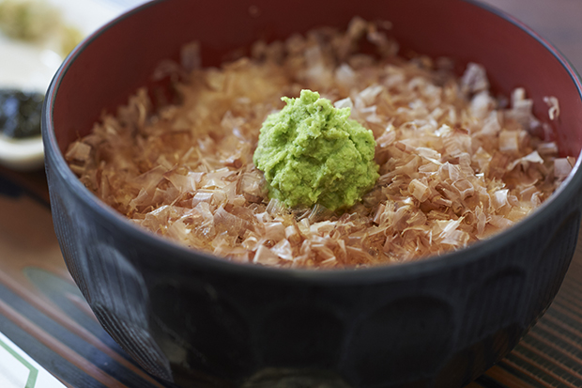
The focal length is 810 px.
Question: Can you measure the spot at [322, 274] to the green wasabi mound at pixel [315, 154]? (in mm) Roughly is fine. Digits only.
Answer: 43

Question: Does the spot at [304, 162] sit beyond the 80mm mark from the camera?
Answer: Yes

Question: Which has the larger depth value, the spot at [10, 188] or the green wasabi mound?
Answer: spot at [10, 188]

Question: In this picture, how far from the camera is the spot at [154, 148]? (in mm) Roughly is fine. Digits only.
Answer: 196

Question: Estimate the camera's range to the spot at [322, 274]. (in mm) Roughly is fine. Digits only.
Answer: 128

